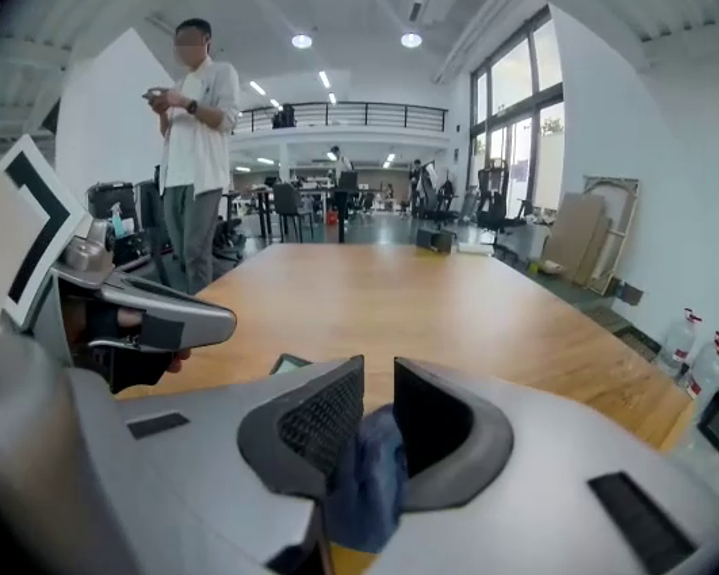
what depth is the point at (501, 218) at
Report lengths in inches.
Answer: Its depth is about 76.6 inches.
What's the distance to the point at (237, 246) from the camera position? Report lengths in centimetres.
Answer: The camera is 269.4 centimetres from the point at (237, 246).
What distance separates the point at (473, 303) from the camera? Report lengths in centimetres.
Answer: The camera is 45.3 centimetres from the point at (473, 303).
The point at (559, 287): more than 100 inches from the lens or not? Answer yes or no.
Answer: no
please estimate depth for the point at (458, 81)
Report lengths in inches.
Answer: Roughly 139.5 inches.
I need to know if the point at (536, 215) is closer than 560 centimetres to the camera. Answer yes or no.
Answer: yes
